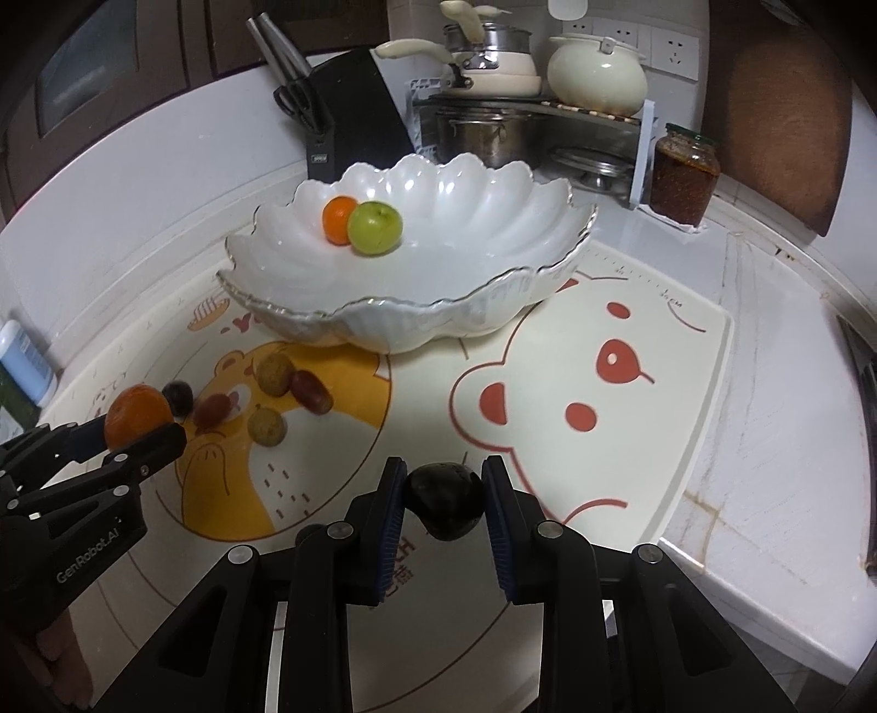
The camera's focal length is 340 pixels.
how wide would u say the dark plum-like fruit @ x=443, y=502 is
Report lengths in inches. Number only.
1.0
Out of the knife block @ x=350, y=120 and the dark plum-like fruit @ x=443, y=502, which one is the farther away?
knife block
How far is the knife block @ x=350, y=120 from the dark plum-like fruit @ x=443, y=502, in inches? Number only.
18.6
